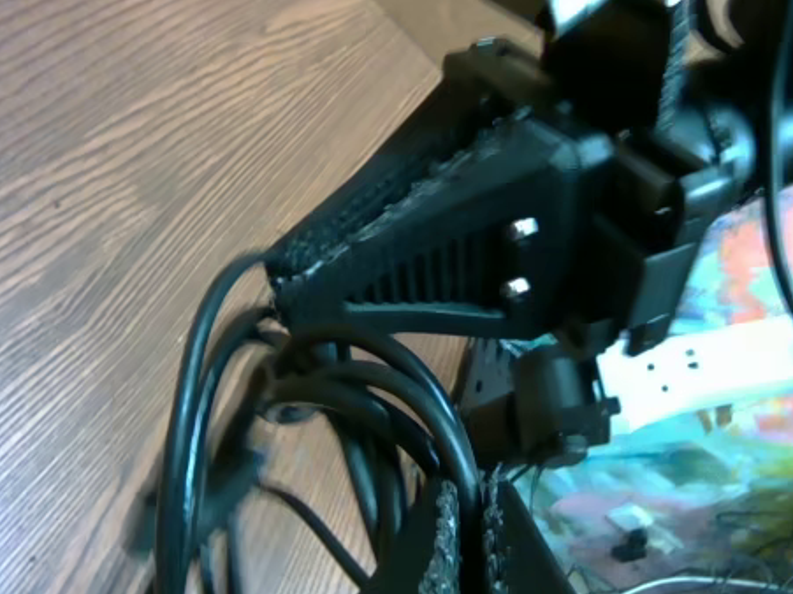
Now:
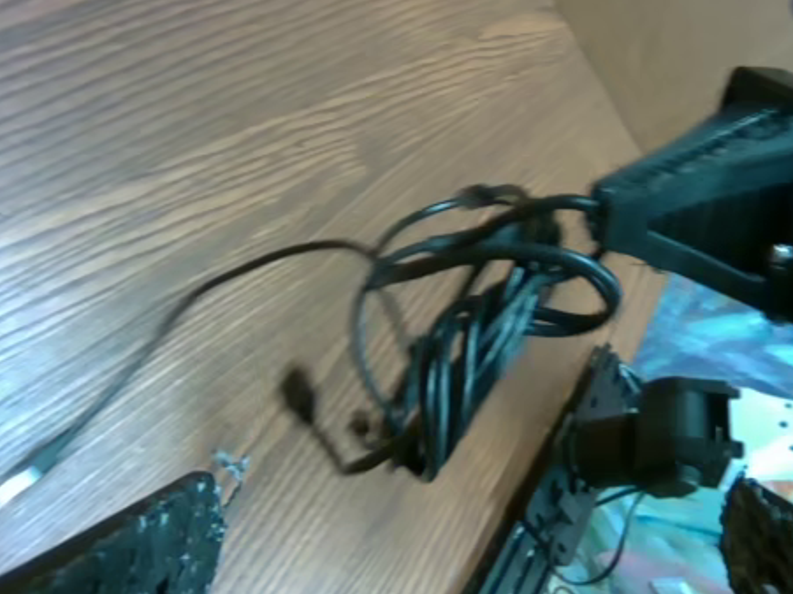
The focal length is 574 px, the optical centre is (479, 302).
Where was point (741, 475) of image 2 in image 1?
[624, 429]
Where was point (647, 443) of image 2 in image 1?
[529, 422]
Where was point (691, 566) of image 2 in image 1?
[637, 490]
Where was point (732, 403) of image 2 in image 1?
[599, 359]
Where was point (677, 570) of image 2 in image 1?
[625, 497]
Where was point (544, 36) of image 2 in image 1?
[344, 12]
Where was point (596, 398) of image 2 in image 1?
[480, 381]
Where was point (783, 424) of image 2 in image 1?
[650, 367]
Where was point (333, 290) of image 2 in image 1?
[143, 357]
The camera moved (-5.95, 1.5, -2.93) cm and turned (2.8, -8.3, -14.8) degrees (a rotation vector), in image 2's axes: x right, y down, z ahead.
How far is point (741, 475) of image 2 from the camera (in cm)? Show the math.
Same point in image 1: (624, 429)
Lens distortion: small
Without the rotation = (624, 429) rotated by (-2.8, 8.3, 14.8) degrees = (674, 511)
Parallax in x = 674 − 741 = -67 px
Pixels from centre = 674 − 479 = 195 px
Depth = (focal length × move right − pixels from centre × move ahead) ÷ parallax = (574 × (-5.95) − 195 × (-2.93)) ÷ (-67) = (-3415.3 − (-571.35)) ÷ (-67) = -2843.95 ÷ (-67) = 42.4 cm
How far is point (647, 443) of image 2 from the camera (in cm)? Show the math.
Same point in image 1: (529, 422)
Lens distortion: small
Without the rotation = (529, 422) rotated by (-2.8, 8.3, 14.8) degrees = (577, 474)
Parallax in x = 577 − 647 = -70 px
Pixels from centre = 577 − 479 = 98 px
Depth = (focal length × move right − pixels from centre × move ahead) ÷ parallax = (574 × (-5.95) − 98 × (-2.93)) ÷ (-70) = (-3415.3 − (-287.14)) ÷ (-70) = -3128.16 ÷ (-70) = 44.7 cm
